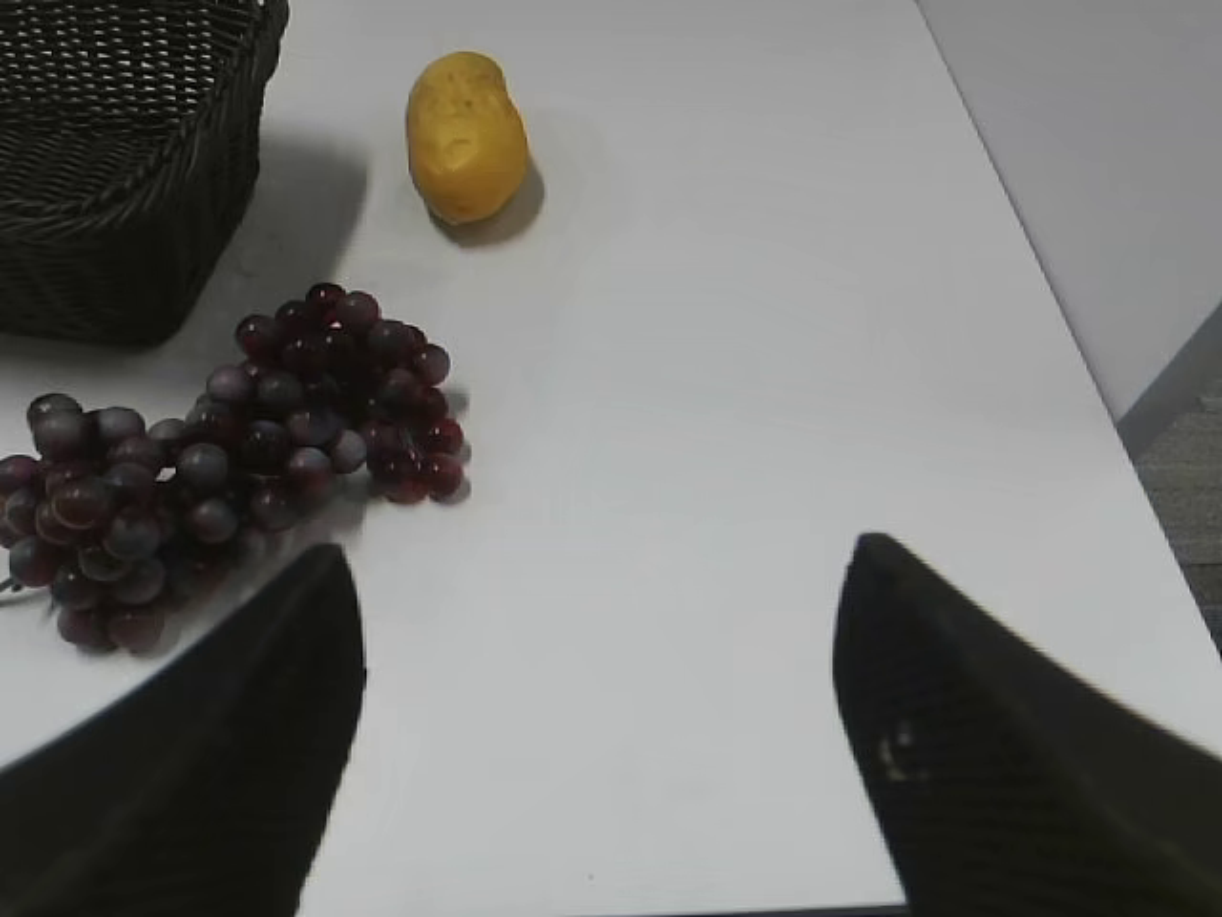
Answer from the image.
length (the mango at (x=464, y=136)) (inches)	3.4
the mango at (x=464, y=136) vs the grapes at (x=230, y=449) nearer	grapes
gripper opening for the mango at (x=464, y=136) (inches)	2.2
